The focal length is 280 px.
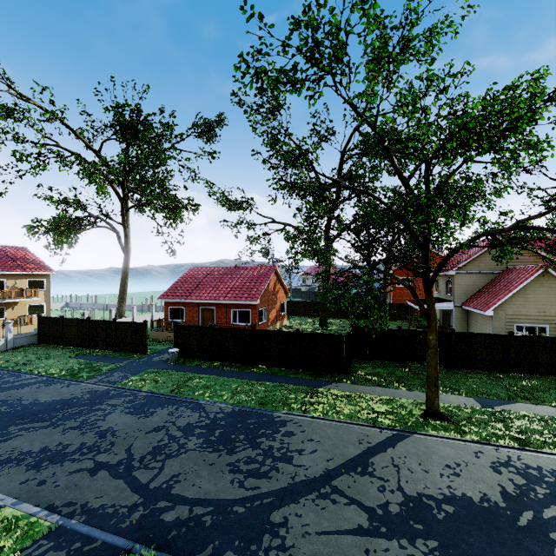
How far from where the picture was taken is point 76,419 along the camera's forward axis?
1176cm

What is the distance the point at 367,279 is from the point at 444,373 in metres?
10.4

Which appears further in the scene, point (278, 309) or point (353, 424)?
point (278, 309)

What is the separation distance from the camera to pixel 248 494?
766 centimetres

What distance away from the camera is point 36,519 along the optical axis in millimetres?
6836

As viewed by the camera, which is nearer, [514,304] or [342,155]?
[514,304]

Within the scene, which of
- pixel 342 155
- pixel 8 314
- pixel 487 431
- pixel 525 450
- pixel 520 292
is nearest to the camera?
pixel 525 450

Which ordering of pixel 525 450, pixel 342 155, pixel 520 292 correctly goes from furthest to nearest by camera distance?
pixel 342 155 → pixel 520 292 → pixel 525 450

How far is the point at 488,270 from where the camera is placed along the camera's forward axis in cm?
2447

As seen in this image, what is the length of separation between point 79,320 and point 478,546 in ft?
88.3

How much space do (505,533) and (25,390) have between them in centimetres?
2047

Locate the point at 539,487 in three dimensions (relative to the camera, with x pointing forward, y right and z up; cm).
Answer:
(792, 746, -598)

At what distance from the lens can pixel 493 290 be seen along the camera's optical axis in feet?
71.8

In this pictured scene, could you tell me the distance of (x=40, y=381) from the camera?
16.0 meters

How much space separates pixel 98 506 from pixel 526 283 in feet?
85.2

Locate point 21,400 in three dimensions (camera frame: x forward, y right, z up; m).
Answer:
(13.60, -12.56, -5.97)

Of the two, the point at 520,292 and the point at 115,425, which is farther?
the point at 520,292

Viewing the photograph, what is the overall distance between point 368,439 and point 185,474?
6454 mm

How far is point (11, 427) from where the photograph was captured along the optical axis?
11.1 m

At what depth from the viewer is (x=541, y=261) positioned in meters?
23.3

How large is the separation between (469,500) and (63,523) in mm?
10392

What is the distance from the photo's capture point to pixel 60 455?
935cm

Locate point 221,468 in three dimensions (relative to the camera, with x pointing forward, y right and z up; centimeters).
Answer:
(870, -175, -597)
